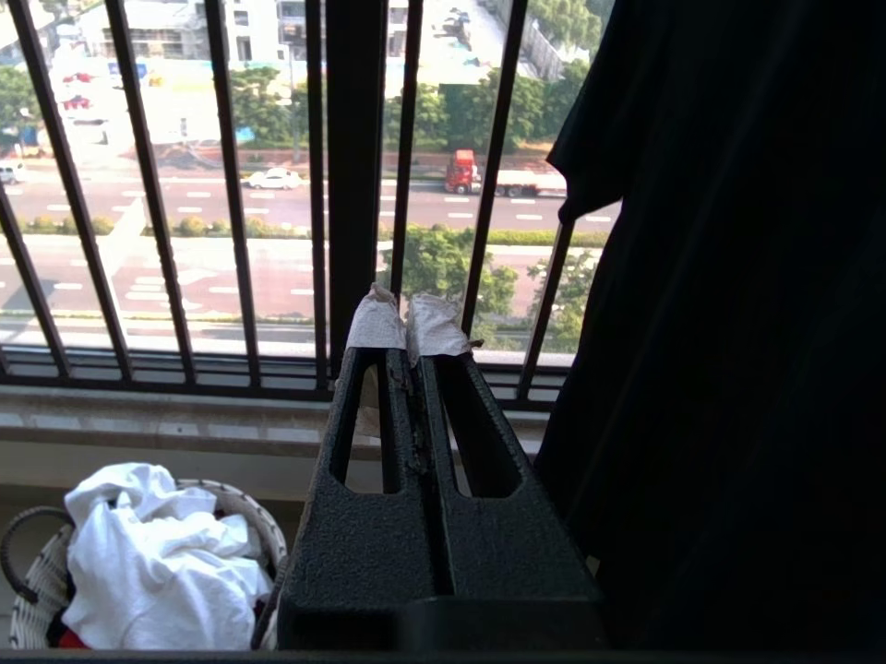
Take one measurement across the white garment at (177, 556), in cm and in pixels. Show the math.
Real size ~ 25.4 cm
Endpoints: (68, 555), (246, 557)
Size in the image = sqrt((246 - 68)**2 + (557 - 555)**2) = 178 px
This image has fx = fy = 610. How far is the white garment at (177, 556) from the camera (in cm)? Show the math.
Distance from the camera = focal length * real size / size in the image = 610 * 25.4 / 178 = 87.0 cm
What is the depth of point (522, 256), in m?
1.02
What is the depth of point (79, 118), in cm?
89.8
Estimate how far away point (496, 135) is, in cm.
85.6
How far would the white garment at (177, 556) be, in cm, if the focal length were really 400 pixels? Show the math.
Distance from the camera = focal length * real size / size in the image = 400 * 25.4 / 178 = 57.1 cm
